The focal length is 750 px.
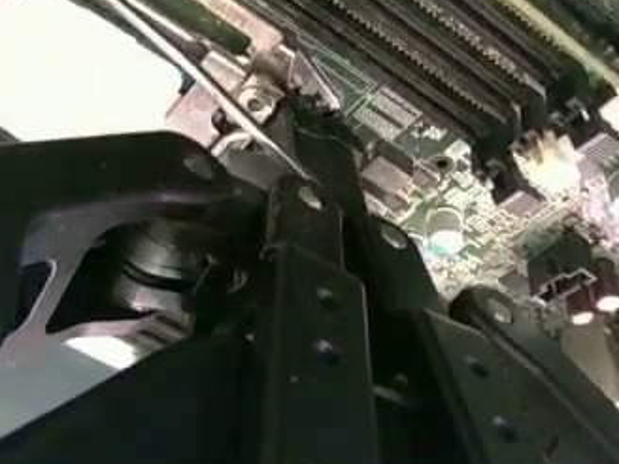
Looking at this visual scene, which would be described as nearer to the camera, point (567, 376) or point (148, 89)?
point (567, 376)

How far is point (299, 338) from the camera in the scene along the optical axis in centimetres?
8.3

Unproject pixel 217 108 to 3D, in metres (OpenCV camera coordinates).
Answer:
(-0.020, -0.027, 0.160)

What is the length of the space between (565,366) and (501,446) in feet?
0.122

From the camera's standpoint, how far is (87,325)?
0.100 m

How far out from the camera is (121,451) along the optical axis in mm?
68

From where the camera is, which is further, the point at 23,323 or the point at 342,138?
the point at 342,138

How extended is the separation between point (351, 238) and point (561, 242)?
0.083 metres

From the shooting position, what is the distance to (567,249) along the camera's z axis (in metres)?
0.185

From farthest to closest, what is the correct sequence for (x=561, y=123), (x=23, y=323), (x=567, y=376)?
(x=561, y=123), (x=567, y=376), (x=23, y=323)

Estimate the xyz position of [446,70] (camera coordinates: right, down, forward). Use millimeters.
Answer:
(27, -32, 150)

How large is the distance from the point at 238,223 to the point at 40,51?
2.75 inches

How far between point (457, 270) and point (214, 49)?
3.48 inches

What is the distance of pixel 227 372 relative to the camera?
83 mm

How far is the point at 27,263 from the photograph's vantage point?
0.085 meters

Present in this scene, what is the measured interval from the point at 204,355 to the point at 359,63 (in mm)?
86

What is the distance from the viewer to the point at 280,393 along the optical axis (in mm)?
74

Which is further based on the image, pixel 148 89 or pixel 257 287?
pixel 148 89

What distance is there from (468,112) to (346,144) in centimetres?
2.7

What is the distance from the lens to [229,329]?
3.90 inches

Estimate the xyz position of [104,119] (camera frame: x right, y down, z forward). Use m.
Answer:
(-0.046, -0.025, 0.165)

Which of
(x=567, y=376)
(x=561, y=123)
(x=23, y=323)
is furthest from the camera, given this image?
(x=561, y=123)

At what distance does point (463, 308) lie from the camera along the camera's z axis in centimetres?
12.0
